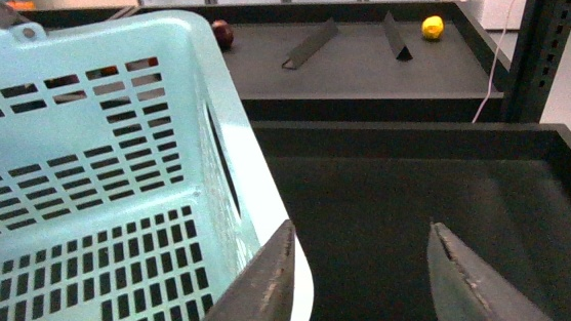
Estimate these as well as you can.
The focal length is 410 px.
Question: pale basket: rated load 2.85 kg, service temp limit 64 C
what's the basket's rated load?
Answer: The basket's rated load is 2.85 kg.

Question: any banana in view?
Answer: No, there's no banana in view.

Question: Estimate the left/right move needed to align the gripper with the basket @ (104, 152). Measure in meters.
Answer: Best guess: 0.209 m left.

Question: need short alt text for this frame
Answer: Pale perforated basket beside dark shelving

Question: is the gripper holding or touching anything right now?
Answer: No, the gripper looks empty and isn't clearly touching anything.

